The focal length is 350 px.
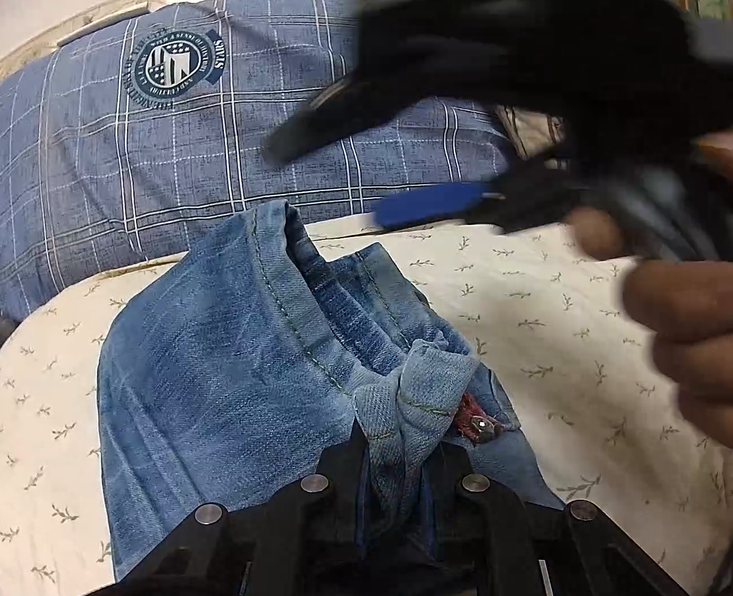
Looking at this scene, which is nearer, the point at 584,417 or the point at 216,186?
the point at 584,417

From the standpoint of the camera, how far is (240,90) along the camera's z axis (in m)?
0.469

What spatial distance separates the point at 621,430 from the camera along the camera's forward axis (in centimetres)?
16.5

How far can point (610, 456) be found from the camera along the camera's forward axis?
0.496ft

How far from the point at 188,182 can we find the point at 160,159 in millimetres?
62

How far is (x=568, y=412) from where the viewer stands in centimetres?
18.3

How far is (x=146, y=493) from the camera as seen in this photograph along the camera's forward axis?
0.114 meters

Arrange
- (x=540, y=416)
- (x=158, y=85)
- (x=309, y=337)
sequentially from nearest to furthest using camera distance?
1. (x=309, y=337)
2. (x=540, y=416)
3. (x=158, y=85)

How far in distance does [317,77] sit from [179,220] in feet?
1.059

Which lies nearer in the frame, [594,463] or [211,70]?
[594,463]

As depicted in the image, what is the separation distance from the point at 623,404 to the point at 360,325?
0.186 m

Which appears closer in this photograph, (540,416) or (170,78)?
(540,416)

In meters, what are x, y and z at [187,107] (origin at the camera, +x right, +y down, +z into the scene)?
(-0.281, -0.299, 0.441)

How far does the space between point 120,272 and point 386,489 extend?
516mm

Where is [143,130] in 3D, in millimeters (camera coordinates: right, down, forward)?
(-346, -261, 419)

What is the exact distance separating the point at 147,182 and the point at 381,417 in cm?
52.8

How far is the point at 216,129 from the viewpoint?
472 mm

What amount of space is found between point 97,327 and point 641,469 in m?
0.520

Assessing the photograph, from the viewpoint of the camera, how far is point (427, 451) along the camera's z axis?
0.313 feet

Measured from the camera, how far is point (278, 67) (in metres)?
0.479

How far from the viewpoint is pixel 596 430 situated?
168 millimetres

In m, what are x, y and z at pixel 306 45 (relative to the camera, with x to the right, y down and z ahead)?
(-0.108, -0.430, 0.483)

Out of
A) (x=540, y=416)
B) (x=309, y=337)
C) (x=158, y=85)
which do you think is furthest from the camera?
(x=158, y=85)
